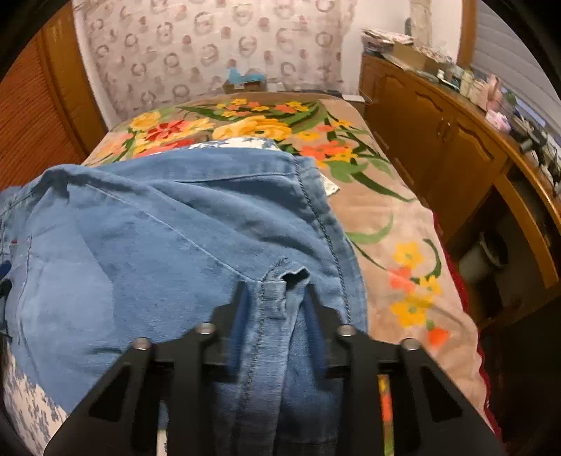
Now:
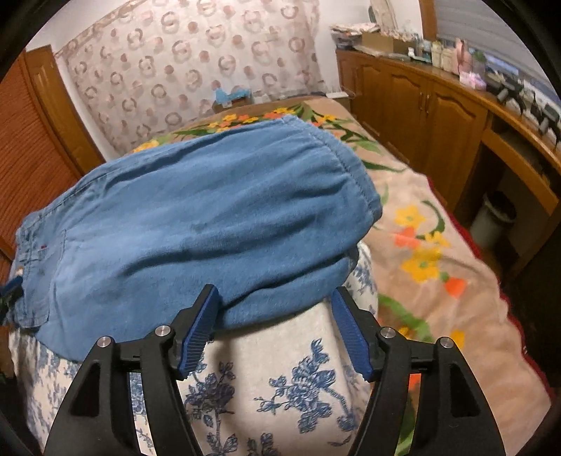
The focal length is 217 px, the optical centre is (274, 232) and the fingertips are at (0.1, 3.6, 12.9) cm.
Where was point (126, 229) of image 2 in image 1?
[94, 261]
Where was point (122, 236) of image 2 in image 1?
[88, 272]
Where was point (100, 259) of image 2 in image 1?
[65, 297]
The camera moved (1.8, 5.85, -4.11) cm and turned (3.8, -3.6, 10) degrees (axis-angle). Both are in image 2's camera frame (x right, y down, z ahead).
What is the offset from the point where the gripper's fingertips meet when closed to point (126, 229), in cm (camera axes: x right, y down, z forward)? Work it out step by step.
Same point in image 1: (94, 261)
Lens distortion: too large to triangulate
Depth by eye ≈ 17.9 cm
Right of the camera ≈ -14.7 cm
Down from the camera ≈ -0.3 cm
Offset = (right, down, depth) − fingertips = (-14.7, -0.3, 17.9) − (0.1, 3.6, 12.9) = (-14.8, -3.9, 5.0) cm
Between the fingers? no
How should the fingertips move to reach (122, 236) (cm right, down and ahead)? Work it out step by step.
Same point in image 1: (88, 272)
Lens distortion: too large to triangulate
Depth by eye ≈ 17.0 cm
Right of the camera ≈ -14.5 cm
Down from the camera ≈ 0.4 cm
Offset = (right, down, depth) − fingertips = (-14.5, 0.4, 17.0) − (0.1, 3.6, 12.9) = (-14.6, -3.2, 4.1) cm
Between the fingers? no
